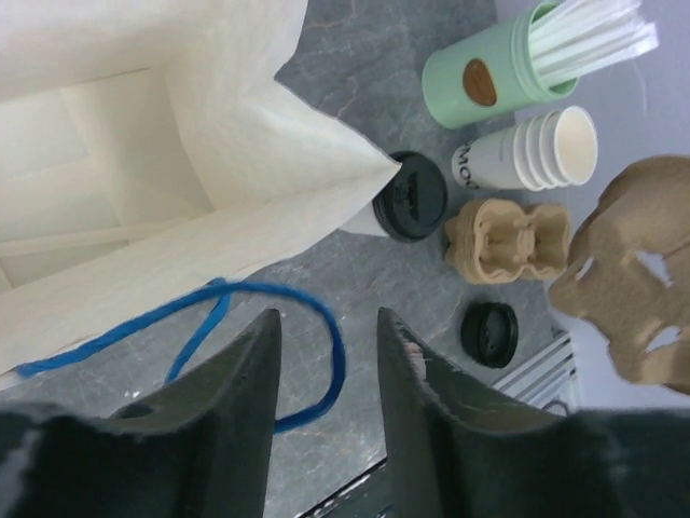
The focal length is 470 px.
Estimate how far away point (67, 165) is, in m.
0.39
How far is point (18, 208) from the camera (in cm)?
36.9
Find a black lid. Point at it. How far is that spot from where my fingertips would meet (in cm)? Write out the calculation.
Where the fingertips would meet: at (327, 318), depth ≈ 14.9 cm
Black lid: at (410, 202), depth ≈ 44.5 cm
Forward = object depth − fingertip depth = 44.5 − 14.9 = 29.6 cm
Right of the fingertips ≈ 7.5 cm
Down from the fingertips ≈ -7.4 cm
Total distance = √(forward² + right² + down²) = √(29.6² + 7.5² + (-7.4)²) = 31.4 cm
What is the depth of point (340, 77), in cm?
53.9
